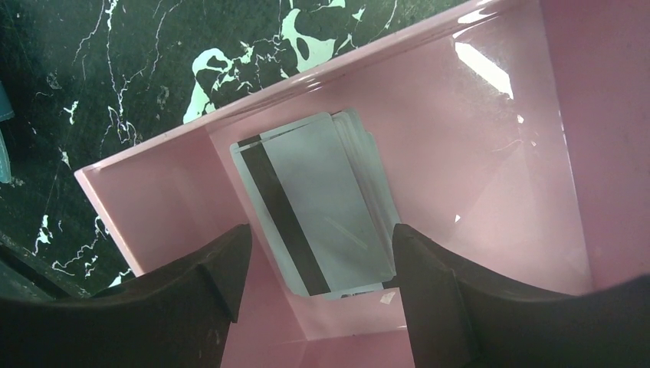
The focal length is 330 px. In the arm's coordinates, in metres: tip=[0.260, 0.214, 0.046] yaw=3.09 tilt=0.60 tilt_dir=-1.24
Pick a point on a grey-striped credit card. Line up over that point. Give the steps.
Grey-striped credit card: pixel (310, 168)
Spot straight below the gripper: (316, 214)
Gap right in the picture ≈ -0.002 m
Gap up in the picture ≈ 0.023 m
Picture right, in the arm's axes = (cos(yaw), sin(yaw)) = (cos(3.09), sin(3.09)) = (-0.999, 0.052)
Picture up, in the arm's axes = (-sin(yaw), cos(yaw)) = (-0.052, -0.999)
Move = gap right × picture right + gap up × picture up = -0.002 × (-0.999, 0.052) + 0.023 × (-0.052, -0.999) = (0.001, -0.023) m
Target = tip + move = (0.260, 0.214) + (0.001, -0.023) = (0.261, 0.191) m
Length of the move = √(0.001² + (-0.023)²) = 0.023 m
Lined up already (within 0.02 m)? 0.023 ≥ 0.02, so no
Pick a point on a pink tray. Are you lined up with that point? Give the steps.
Pink tray: pixel (452, 88)
Spot straight below the gripper: (316, 214)
Gap right in the picture ≈ 0.058 m
Gap up in the picture ≈ 0.059 m
Picture right, in the arm's axes = (cos(yaw), sin(yaw)) = (cos(3.09), sin(3.09)) = (-0.999, 0.052)
Picture up, in the arm's axes = (-sin(yaw), cos(yaw)) = (-0.052, -0.999)
Move = gap right × picture right + gap up × picture up = 0.058 × (-0.999, 0.052) + 0.059 × (-0.052, -0.999) = (-0.061, -0.056) m
Target = tip + move = (0.260, 0.214) + (-0.061, -0.056) = (0.199, 0.158) m
Length of the move = √((-0.061)² + (-0.056)²) = 0.083 m
Lined up (within 0.02 m)? 0.083 ≥ 0.02, so no
